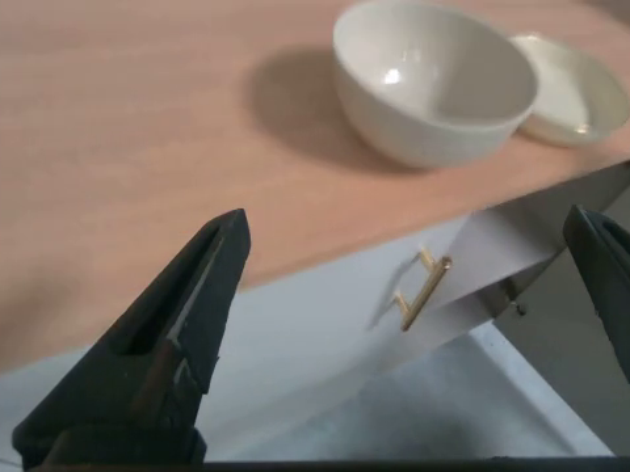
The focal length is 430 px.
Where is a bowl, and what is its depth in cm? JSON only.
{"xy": [436, 79], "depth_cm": 34.5}
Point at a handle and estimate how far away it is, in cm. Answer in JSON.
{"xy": [436, 268], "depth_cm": 39.4}
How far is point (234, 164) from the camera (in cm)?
26.3
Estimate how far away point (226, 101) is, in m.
0.30
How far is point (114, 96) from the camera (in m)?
0.28
